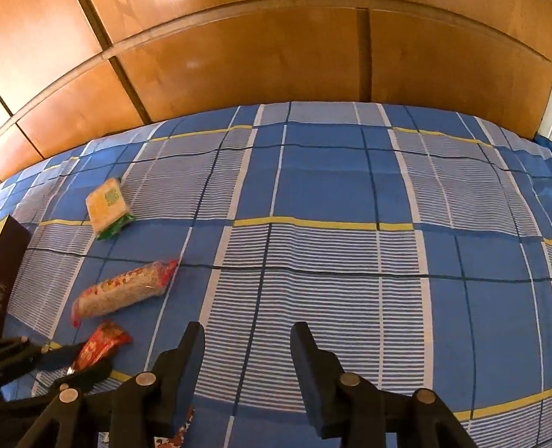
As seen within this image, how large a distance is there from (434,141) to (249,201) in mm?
243

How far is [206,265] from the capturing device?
217 millimetres

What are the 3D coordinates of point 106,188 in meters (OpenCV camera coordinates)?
(-0.213, -0.052, 0.285)

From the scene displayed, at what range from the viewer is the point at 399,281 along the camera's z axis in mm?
185

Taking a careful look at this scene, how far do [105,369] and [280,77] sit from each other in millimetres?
422

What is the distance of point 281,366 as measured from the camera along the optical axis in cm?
15.9

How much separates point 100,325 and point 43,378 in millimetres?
109

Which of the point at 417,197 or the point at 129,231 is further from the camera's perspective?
the point at 129,231

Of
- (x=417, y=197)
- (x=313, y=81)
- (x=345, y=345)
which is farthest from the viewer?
(x=313, y=81)

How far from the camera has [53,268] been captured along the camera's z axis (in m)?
0.239

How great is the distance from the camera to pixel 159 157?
1.076 ft

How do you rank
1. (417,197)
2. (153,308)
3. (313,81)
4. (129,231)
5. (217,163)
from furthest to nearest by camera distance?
1. (313,81)
2. (217,163)
3. (129,231)
4. (417,197)
5. (153,308)

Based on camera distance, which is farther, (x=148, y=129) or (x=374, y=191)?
(x=148, y=129)

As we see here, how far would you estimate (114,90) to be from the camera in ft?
1.225

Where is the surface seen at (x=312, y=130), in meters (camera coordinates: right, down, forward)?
(0.046, -0.116, 0.310)

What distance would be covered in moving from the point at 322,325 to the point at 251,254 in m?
0.083

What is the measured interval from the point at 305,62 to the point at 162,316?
0.373 meters

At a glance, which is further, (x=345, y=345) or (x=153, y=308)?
(x=153, y=308)

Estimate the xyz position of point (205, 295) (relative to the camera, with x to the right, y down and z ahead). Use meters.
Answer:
(-0.056, 0.057, 0.200)

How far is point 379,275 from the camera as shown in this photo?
19.1 centimetres

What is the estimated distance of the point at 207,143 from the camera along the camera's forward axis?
0.326m

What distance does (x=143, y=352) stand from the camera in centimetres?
17.3

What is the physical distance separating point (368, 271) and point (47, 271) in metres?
0.362
